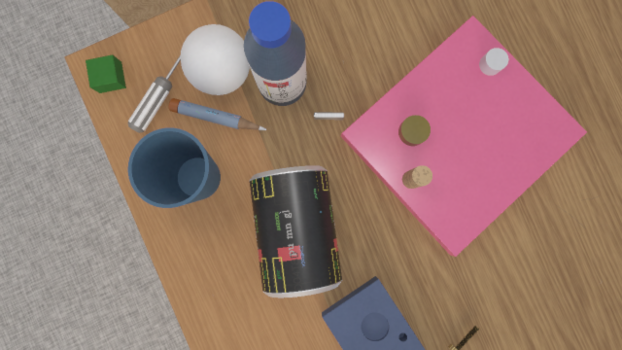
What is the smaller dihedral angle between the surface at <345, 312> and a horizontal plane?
0°
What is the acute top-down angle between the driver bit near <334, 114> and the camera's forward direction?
89°
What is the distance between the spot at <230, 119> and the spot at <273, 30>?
14 cm
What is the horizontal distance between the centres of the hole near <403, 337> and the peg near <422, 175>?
15 cm
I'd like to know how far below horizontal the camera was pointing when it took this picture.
85°
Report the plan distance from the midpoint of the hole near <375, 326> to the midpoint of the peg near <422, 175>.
15 cm
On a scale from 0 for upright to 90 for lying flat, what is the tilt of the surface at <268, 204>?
59°
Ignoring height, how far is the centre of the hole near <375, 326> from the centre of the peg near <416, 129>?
19 cm
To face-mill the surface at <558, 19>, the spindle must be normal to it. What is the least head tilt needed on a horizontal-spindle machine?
90°
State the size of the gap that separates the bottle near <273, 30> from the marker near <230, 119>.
3 cm
